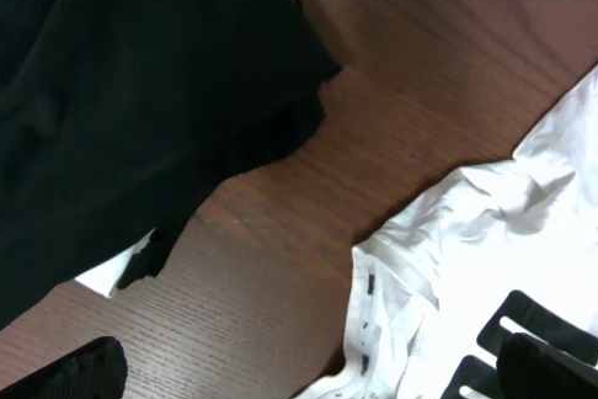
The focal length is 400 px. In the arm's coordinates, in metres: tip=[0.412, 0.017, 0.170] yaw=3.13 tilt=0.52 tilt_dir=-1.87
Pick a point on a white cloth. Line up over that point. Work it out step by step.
White cloth: at (565, 224)
Spot straight below the gripper: (270, 274)
Gap right in the picture: about 0.217 m
Gap up in the picture: about 0.036 m
Picture right, in the arm's axes = (cos(yaw), sin(yaw)) = (cos(3.13), sin(3.13)) = (-1.000, 0.012)
Picture up, in the arm's axes = (-sin(yaw), cos(yaw)) = (-0.012, -1.000)
Move = gap right * picture right + gap up * picture up = 0.217 * (-1.000, 0.012) + 0.036 * (-0.012, -1.000) = (-0.217, -0.033) m
Target = tip + move = (0.412, 0.017) + (-0.217, -0.033) = (0.195, -0.016) m
Length of the move = sqrt((-0.217)^2 + (-0.033)^2) = 0.219 m
Lined up to begin with (within 0.02 m)? 0.219 >= 0.02, so no
